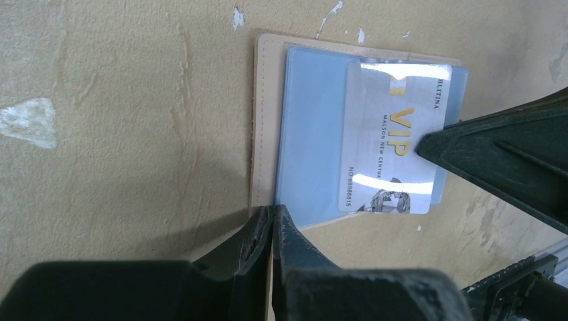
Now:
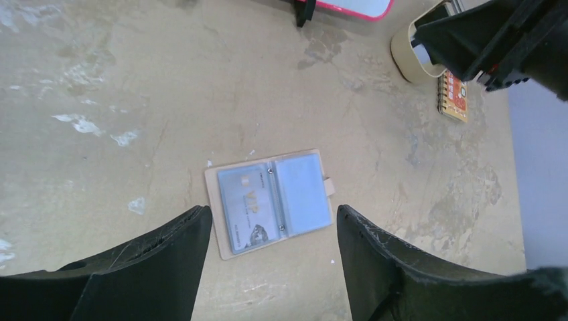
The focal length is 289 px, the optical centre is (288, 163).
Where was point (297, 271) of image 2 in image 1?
[372, 247]
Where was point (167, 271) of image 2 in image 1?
on the gripper
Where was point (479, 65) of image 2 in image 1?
out of view
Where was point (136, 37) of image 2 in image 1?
out of view
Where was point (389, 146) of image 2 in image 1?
[540, 39]
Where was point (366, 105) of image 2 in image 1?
out of view
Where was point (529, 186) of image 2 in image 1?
out of view
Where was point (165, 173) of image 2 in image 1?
[111, 30]
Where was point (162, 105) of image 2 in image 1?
out of view
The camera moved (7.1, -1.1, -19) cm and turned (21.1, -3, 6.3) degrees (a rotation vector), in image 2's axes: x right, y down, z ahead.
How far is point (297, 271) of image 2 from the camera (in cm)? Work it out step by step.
Match in image 1: (372, 247)
Lens distortion: small
Without the rotation = (372, 247) rotated by (-21.1, 3, -6.3) degrees = (425, 372)
Parallax in x = 425 - 297 = 128 px
Pixels from centre = 425 - 288 = 137 px
Depth = (focal length * move right - pixels from centre * move ahead) / parallax = (289 * 7.1 - 137 * (-19)) / 128 = (2051.9 - (-2603)) / 128 = 4654.9 / 128 = 36.4 cm
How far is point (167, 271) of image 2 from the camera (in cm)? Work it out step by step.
Match in image 1: it moves with the camera, so can't triangulate
Depth by eye: about 9.3 cm
